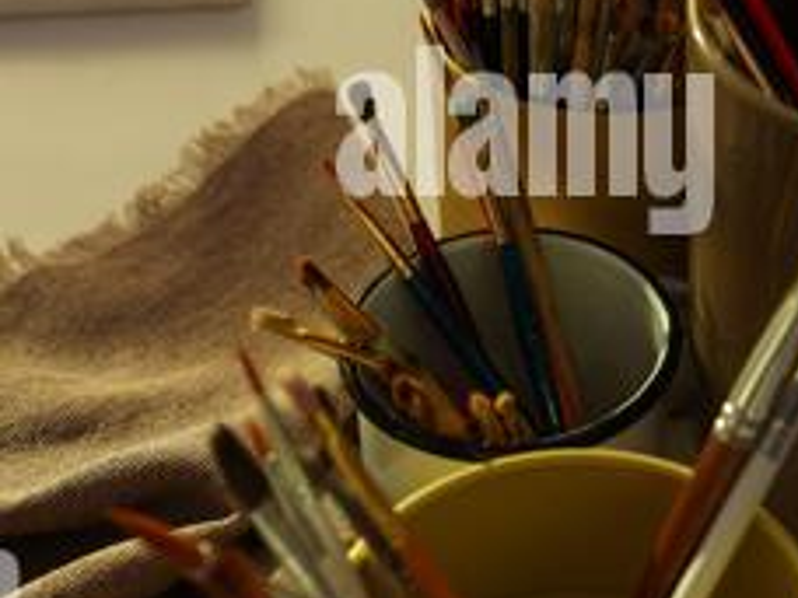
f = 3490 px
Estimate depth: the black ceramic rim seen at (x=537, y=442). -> Approx. 30.4 inches.
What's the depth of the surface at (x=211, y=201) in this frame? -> Approx. 37.8 inches.
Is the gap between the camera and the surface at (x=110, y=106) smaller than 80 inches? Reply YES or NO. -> YES.
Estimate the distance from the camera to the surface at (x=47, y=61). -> Approx. 41.3 inches.
